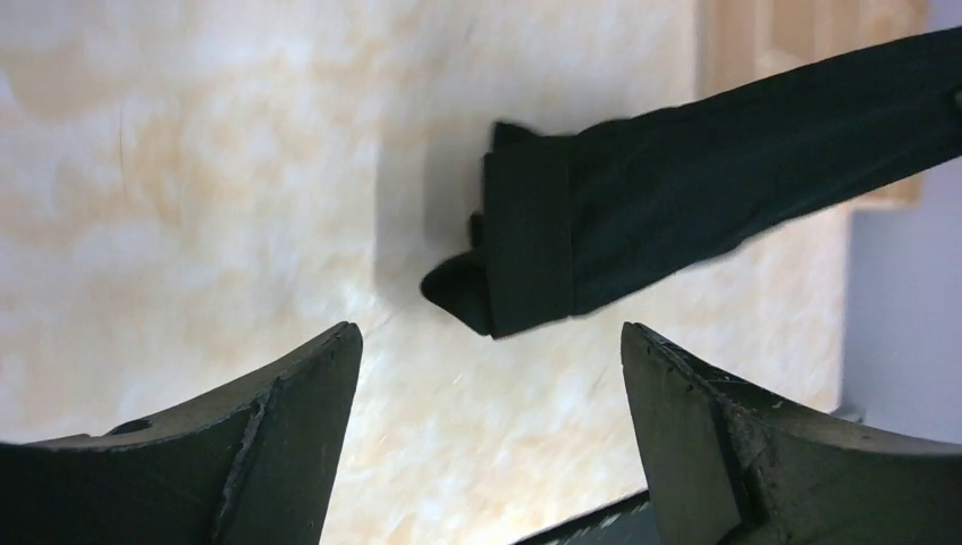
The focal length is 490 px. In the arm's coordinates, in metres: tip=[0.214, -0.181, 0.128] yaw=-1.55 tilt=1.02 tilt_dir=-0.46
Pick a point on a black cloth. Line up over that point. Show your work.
Black cloth: at (630, 199)
Spot straight below the gripper: (347, 310)
Offset right in the image: about 0.081 m
Offset up in the image: about 0.049 m
Image right, in the arm's axes = (cos(yaw), sin(yaw)) = (cos(-1.55), sin(-1.55)) = (0.021, -1.000)
Image up, in the arm's axes = (-sin(yaw), cos(yaw)) = (1.000, 0.021)
Move = offset right * image right + offset up * image up = 0.081 * (0.021, -1.000) + 0.049 * (1.000, 0.021) = (0.051, -0.080) m
Target = tip + move = (0.214, -0.181) + (0.051, -0.080) = (0.265, -0.261) m
Distance to move = sqrt(0.051^2 + (-0.080)^2) = 0.095 m
Lined up before moving (within 0.02 m)? 0.095 >= 0.02, so no
